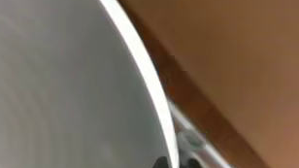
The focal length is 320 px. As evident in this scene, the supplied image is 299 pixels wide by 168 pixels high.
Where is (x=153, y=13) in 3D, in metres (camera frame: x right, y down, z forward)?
(0.006, -0.113, 0.500)

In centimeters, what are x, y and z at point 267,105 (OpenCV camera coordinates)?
(17.9, 3.2, 46.9)

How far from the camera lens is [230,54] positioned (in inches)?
18.04

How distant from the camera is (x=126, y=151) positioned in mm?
109

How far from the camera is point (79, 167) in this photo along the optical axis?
4.60 inches

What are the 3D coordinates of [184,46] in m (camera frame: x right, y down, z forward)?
(0.056, -0.061, 0.499)

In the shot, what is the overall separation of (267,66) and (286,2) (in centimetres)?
10.1

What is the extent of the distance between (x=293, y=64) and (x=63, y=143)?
365 mm

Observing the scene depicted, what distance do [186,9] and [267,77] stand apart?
0.504 ft

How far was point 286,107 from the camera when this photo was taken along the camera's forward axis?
17.70 inches

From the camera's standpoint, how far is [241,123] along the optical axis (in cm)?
51.8

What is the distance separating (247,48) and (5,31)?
0.38m

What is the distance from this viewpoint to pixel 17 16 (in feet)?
0.35

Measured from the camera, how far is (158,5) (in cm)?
48.6

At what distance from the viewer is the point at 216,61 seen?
0.48 metres

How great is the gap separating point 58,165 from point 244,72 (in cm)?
38.7

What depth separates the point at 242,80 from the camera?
47.0 cm

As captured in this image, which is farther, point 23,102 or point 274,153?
point 274,153

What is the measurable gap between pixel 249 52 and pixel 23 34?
37.9cm
